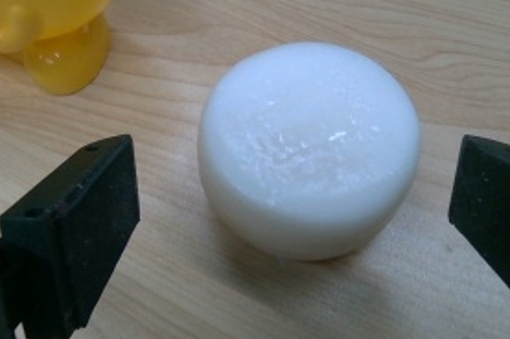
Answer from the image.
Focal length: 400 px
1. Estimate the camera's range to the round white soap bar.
Maybe 111 mm.
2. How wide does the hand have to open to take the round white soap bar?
61 mm, roughly.
